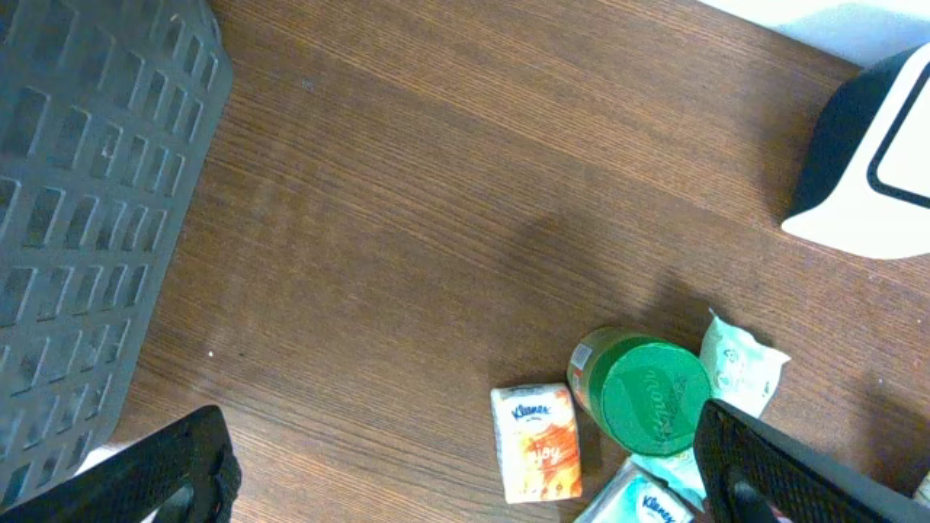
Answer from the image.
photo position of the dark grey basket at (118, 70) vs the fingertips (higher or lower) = higher
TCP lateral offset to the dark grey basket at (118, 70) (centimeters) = 17 left
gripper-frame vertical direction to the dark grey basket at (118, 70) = up
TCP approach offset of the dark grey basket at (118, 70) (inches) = 7
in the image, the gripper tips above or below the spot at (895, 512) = above
